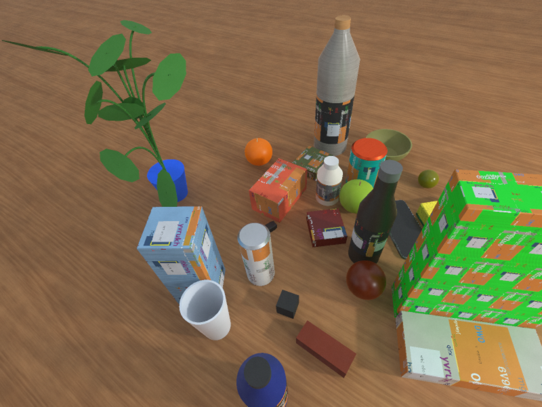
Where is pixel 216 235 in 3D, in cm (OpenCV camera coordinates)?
(-11.8, 6.9, 64.2)

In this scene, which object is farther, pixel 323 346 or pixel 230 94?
pixel 230 94

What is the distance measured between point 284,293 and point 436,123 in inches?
26.71

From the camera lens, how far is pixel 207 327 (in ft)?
1.420

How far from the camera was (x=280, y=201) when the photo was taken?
0.607 metres

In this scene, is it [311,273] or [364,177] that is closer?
[311,273]

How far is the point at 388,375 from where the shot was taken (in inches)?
17.74

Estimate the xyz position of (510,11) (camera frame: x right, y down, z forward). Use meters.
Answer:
(1.085, -0.870, 1.346)

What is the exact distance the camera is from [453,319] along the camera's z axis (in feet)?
1.514

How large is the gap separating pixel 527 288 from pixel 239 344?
413mm

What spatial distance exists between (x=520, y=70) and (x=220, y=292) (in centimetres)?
122.2

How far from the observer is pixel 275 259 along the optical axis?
0.594m

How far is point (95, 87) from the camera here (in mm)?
449

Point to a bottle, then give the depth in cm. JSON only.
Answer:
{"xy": [328, 182], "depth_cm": 61.9}

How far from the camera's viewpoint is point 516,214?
0.282 metres

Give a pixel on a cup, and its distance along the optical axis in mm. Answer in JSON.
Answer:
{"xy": [205, 307], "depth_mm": 502}

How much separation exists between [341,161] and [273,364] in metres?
0.541

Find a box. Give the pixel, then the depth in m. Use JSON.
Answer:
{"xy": [470, 354], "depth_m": 0.429}

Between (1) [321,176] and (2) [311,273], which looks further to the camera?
(1) [321,176]

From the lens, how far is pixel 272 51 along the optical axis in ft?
4.049
